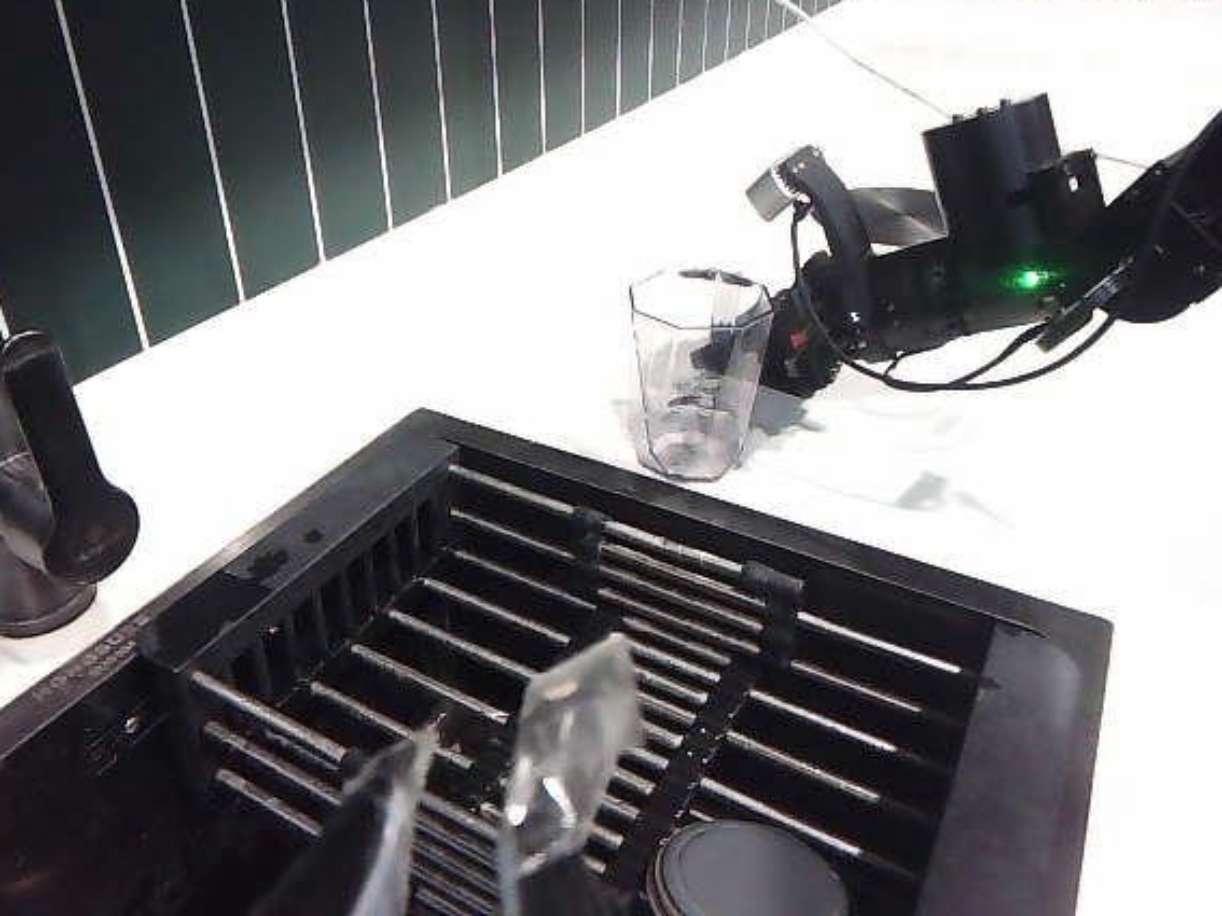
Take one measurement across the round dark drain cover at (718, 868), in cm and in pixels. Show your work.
True size ≈ 7.4 cm
Edges: (654, 868), (830, 868)
Apparent size = 830 - 654 = 176 px
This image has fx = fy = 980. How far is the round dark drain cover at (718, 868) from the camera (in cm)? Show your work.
Depth = focal length · true size / apparent size = 980 · 7.4 / 176 = 41.2 cm
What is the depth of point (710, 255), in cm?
85.1
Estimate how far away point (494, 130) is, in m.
0.83
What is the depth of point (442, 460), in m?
0.57
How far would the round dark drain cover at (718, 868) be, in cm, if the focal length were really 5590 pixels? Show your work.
Depth = focal length · true size / apparent size = 5590 · 7.4 / 176 = 235.0 cm
